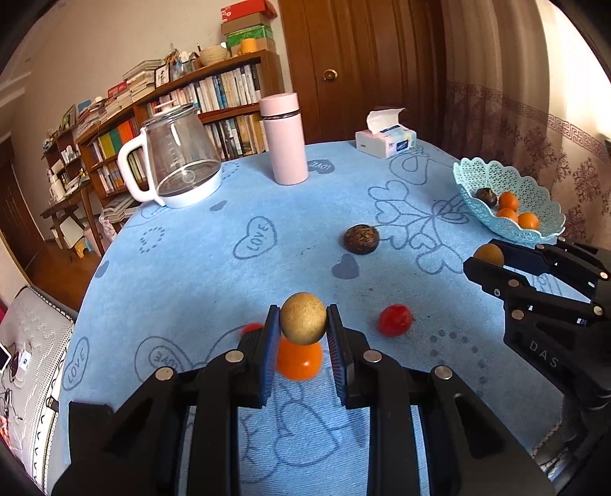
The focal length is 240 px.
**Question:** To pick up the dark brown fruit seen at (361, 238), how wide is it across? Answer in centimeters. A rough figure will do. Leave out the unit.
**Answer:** 4

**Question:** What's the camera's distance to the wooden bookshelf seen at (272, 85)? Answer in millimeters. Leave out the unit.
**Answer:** 842

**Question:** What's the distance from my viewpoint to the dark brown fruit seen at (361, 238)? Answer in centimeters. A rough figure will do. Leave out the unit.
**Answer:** 25

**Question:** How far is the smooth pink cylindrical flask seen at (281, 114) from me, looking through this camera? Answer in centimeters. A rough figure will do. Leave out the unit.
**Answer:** 32

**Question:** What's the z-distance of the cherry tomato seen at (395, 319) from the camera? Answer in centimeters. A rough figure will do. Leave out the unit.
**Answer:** 18

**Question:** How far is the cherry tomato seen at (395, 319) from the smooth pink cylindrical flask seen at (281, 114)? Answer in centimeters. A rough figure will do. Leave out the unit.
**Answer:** 33

